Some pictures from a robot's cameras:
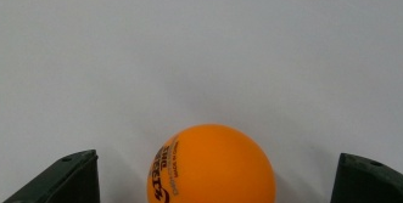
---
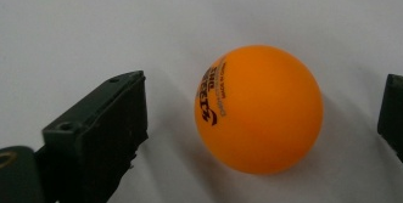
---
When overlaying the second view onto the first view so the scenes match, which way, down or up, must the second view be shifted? down
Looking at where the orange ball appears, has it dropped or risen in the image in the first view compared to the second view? dropped
